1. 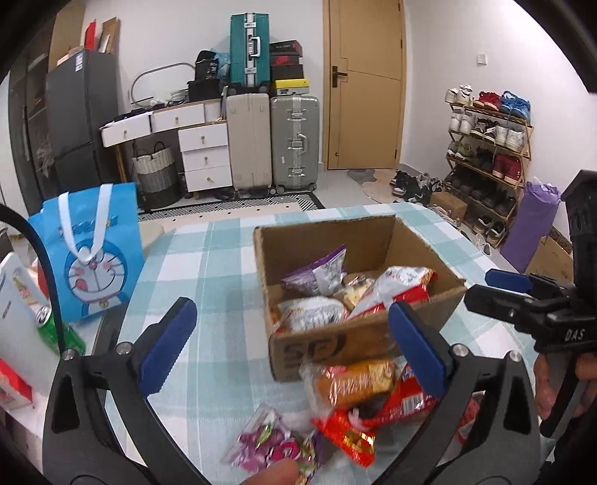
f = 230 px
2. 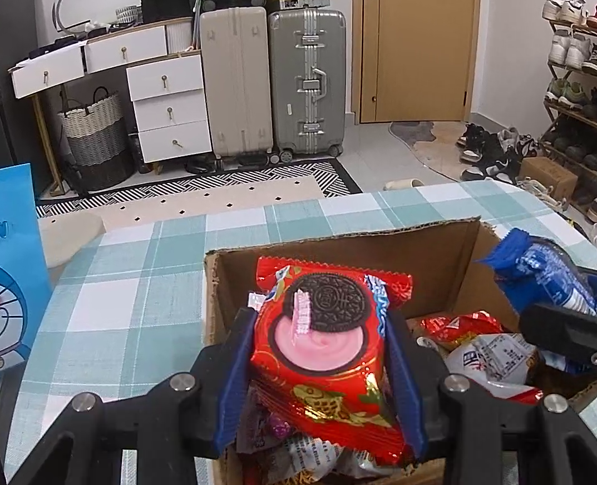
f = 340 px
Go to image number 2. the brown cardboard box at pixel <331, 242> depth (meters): 0.30
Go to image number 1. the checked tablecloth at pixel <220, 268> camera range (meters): 0.50
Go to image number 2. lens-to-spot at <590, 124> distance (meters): 1.48
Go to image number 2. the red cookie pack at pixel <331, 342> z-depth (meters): 0.10
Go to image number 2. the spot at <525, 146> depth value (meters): 2.18
